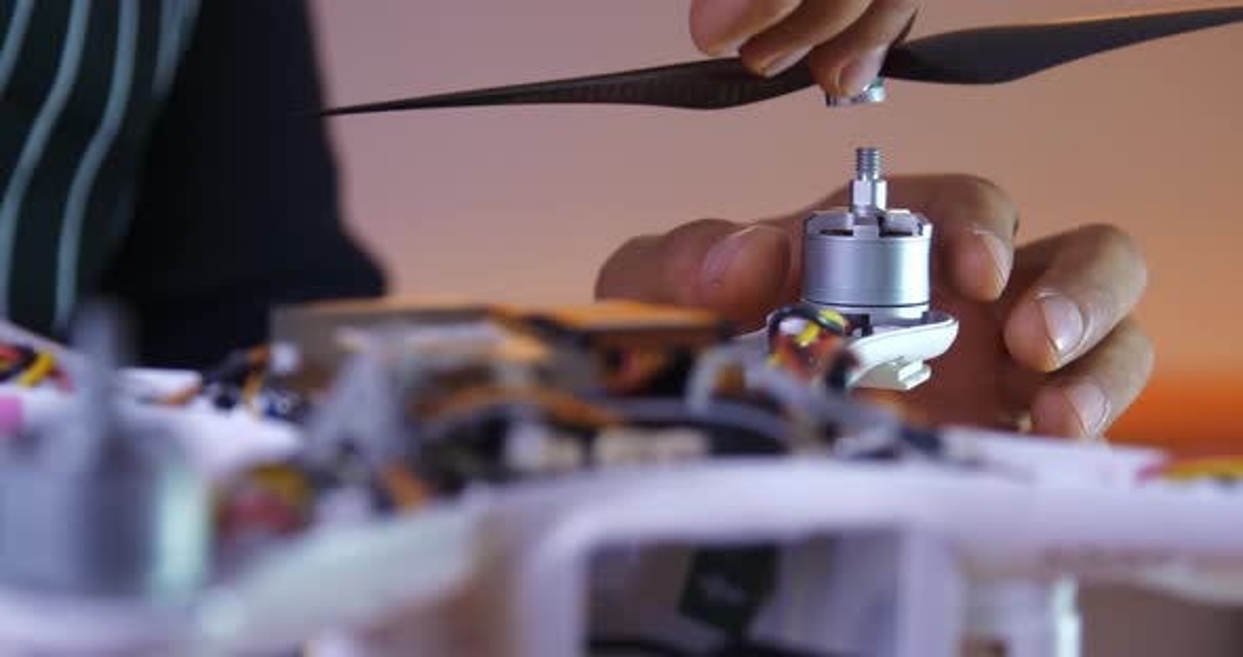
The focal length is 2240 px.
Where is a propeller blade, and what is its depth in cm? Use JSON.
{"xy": [622, 89], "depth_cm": 54.2}
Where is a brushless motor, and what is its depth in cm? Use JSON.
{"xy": [869, 255], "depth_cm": 45.8}
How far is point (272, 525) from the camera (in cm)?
31.5
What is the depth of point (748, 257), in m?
0.54
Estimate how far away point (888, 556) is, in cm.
34.3
